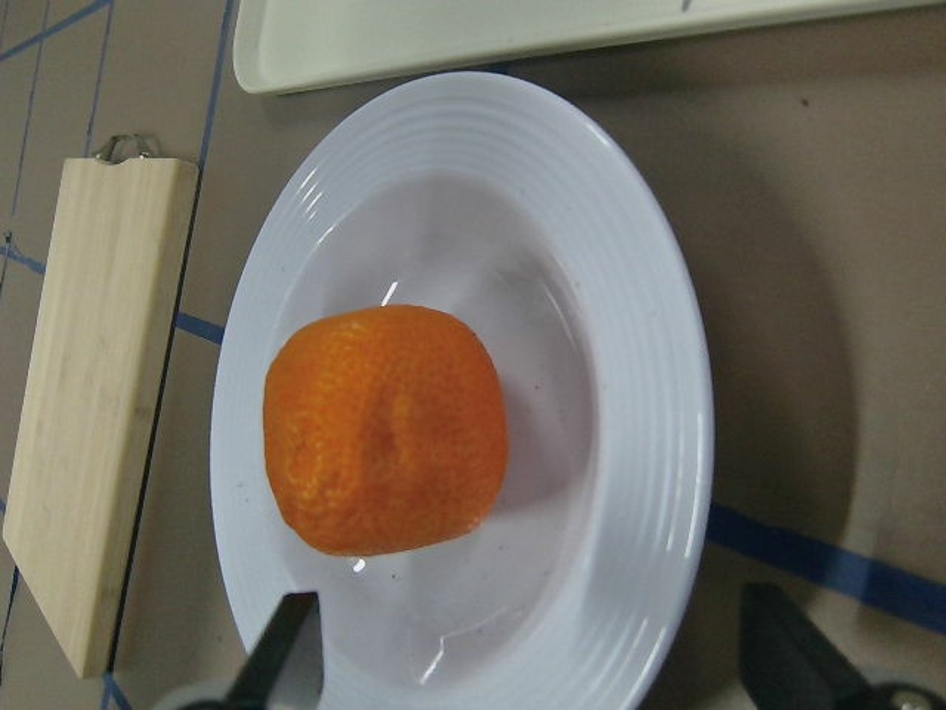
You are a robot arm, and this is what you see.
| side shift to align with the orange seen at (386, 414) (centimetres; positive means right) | -3.5 |
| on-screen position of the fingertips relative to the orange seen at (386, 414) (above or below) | below |
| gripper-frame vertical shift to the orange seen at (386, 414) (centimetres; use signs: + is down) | -4.3 |
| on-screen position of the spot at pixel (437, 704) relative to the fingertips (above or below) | below |
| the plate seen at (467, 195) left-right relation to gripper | left |
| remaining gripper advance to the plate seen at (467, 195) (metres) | 0.061 |
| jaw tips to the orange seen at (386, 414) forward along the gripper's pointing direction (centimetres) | 1.6 |
